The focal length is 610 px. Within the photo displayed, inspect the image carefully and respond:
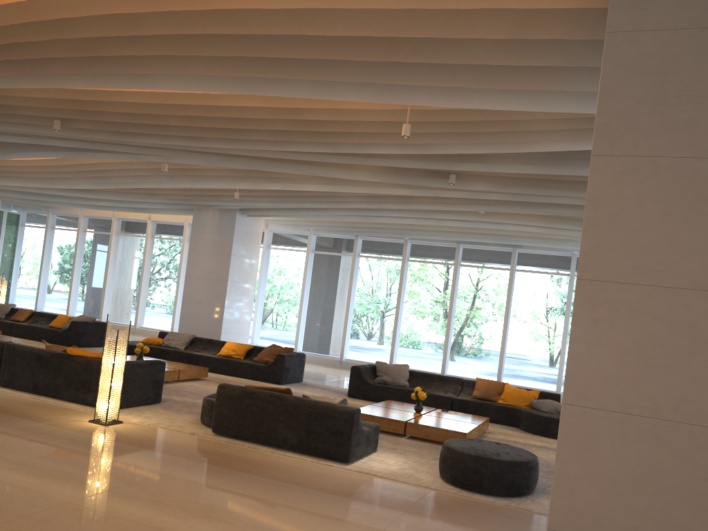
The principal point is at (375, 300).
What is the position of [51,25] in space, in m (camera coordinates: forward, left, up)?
(5.76, 3.04, 2.58)

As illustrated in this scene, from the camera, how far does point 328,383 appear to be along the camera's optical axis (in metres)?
12.6

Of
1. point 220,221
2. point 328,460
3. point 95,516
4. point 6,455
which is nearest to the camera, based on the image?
point 95,516

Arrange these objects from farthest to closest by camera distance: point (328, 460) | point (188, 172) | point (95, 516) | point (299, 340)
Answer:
point (299, 340) → point (188, 172) → point (328, 460) → point (95, 516)

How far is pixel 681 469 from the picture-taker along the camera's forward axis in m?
2.85

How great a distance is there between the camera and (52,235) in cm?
2026

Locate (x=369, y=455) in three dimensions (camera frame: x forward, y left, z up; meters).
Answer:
(6.69, 0.06, -1.69)

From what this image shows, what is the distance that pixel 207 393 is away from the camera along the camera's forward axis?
371 inches

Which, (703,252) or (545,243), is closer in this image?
(703,252)

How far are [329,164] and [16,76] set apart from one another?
13.0 ft

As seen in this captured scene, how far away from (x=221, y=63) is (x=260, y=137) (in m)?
2.15

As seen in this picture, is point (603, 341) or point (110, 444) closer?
point (603, 341)

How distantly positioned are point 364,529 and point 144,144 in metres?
6.48

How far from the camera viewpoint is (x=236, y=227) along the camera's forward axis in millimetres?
14721

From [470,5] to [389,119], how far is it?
2.59 m

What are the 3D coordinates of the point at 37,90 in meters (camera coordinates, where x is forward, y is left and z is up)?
(8.05, 4.43, 2.76)

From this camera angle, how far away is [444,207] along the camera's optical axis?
10.6 m

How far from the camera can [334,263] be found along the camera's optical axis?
16.6 metres

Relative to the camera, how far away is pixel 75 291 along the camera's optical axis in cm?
1970

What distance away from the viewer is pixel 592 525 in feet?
9.73

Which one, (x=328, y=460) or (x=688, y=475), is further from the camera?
(x=328, y=460)

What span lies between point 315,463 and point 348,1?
4198mm

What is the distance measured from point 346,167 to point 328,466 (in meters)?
4.53
